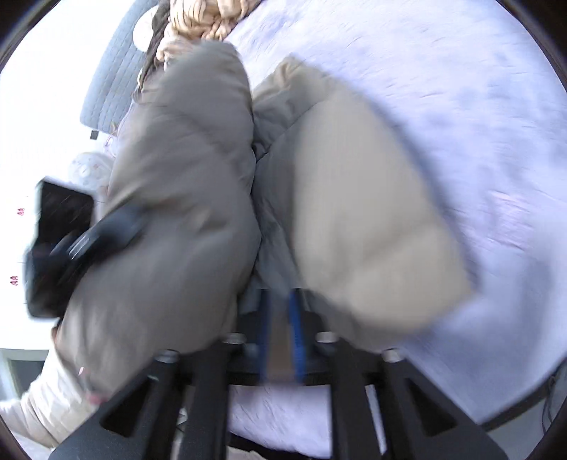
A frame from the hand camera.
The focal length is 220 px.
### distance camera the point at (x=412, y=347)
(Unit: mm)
97 millimetres

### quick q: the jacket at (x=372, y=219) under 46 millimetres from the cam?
no

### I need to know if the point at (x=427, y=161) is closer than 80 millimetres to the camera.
no

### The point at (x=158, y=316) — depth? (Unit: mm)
96 millimetres

